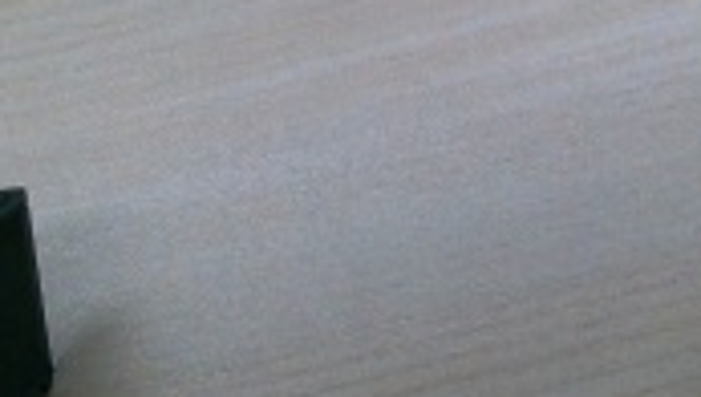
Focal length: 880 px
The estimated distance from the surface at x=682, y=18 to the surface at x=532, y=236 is 4 cm.
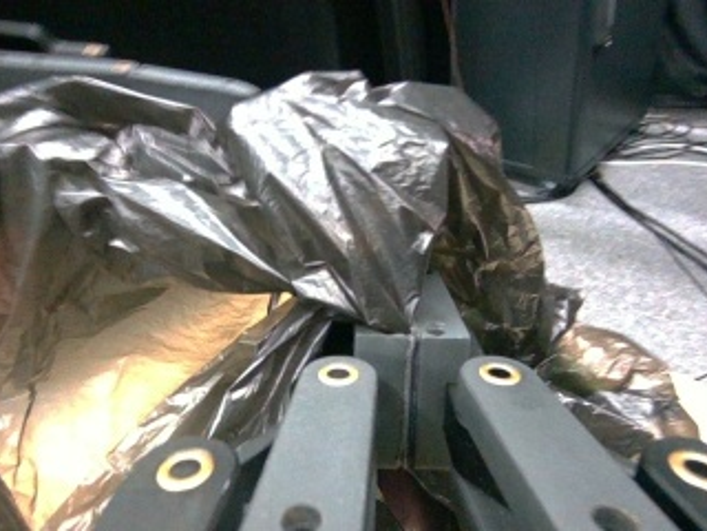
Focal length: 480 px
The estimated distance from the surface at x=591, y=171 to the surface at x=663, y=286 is 63 cm.
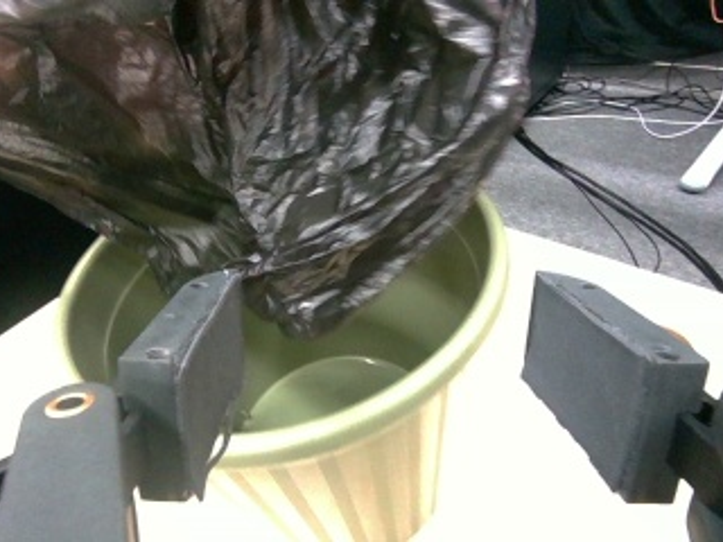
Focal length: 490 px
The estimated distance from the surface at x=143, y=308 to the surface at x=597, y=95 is 222 cm.
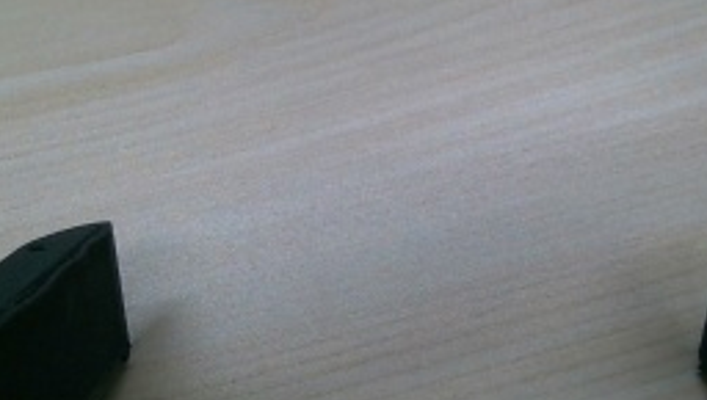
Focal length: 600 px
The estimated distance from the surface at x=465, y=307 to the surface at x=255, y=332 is 4 cm.
